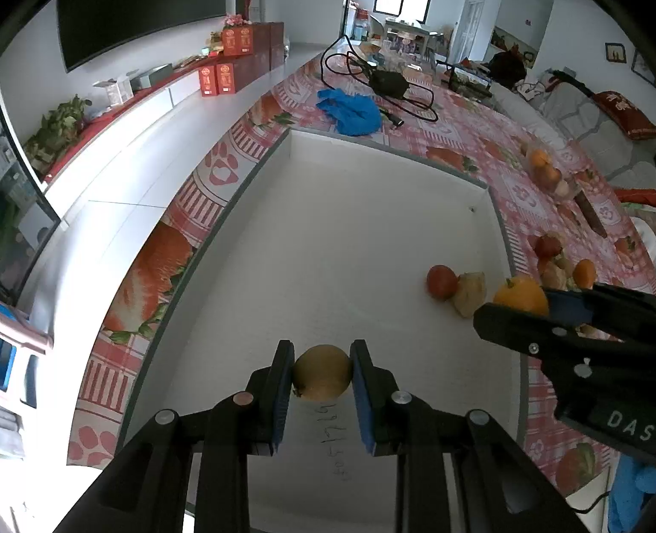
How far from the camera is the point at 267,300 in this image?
16.2cm

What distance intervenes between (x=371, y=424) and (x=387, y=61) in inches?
44.78

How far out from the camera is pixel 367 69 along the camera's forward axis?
15.56 inches

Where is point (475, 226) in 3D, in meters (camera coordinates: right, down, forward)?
(0.145, -0.041, 0.228)

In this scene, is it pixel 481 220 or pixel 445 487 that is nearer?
pixel 445 487

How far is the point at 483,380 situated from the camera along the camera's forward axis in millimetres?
144

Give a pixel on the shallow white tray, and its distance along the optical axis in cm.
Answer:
(327, 230), 20.0 cm

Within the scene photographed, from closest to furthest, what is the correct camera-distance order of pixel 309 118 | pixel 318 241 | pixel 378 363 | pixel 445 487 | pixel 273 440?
pixel 445 487 < pixel 273 440 < pixel 378 363 < pixel 318 241 < pixel 309 118

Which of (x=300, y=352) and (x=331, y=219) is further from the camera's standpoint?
(x=331, y=219)

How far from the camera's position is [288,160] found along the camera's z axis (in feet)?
0.814

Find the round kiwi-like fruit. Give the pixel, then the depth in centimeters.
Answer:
(322, 372), 10.0 centimeters

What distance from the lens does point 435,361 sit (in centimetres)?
15.0

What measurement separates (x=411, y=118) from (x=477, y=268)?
0.954 feet

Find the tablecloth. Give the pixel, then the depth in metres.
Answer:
(535, 195), 0.304 metres

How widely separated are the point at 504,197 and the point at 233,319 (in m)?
0.335

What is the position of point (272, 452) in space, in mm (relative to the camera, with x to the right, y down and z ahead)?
(-16, 54, 62)

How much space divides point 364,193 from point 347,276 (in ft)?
0.301

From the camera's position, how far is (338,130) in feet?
0.962

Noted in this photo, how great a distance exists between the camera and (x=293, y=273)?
0.175 meters

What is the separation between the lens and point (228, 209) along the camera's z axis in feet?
0.527
